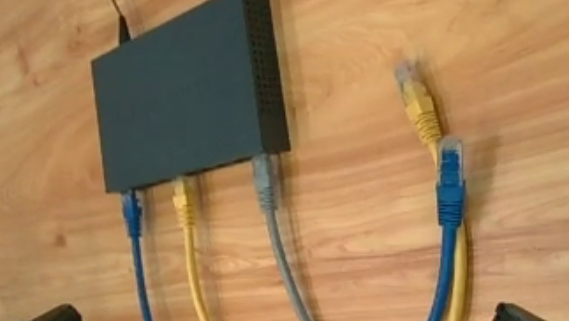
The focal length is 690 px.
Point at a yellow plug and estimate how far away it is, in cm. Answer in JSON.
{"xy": [411, 83], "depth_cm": 34.8}
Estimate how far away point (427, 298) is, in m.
0.361
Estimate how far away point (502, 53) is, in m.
0.324
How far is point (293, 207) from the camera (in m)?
0.417
